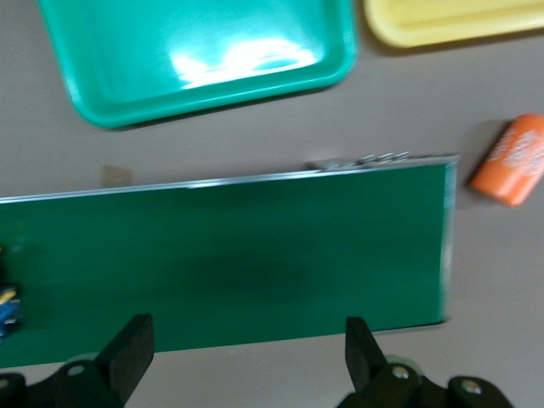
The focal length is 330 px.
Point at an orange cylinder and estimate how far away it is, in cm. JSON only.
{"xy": [511, 172], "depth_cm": 31.5}
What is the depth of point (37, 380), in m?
0.38
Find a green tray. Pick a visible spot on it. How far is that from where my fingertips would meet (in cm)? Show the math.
Where the fingertips would meet: pixel (252, 325), depth ~ 16.4 cm
Green tray: pixel (140, 59), depth ~ 30.0 cm
Forward = object depth - fingertip depth = 30.0 - 16.4 = 13.6 cm
Right of the fingertips ~ -11.2 cm
Down from the fingertips ~ -19.3 cm
Total distance = sqrt(forward**2 + right**2 + down**2) = sqrt(13.6**2 + (-11.2)**2 + (-19.3)**2) = 26.1 cm
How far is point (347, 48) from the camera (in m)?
0.29
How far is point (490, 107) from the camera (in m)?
0.33
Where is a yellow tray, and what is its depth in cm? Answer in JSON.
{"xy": [403, 23], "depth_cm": 30.0}
